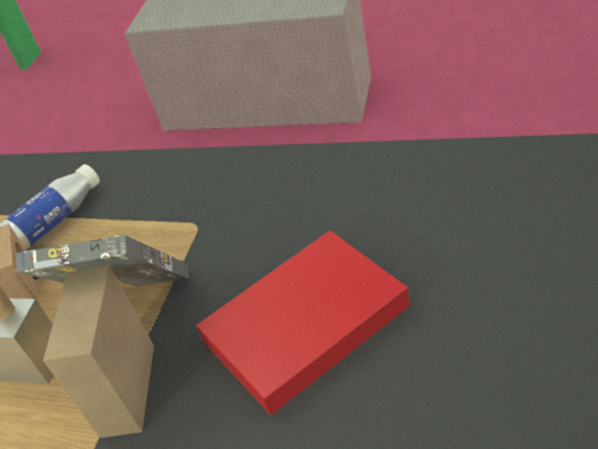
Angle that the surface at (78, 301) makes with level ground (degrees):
0
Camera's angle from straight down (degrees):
47
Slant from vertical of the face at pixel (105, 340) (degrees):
0
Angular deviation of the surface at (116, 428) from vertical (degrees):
0
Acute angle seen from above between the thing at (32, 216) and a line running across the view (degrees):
52
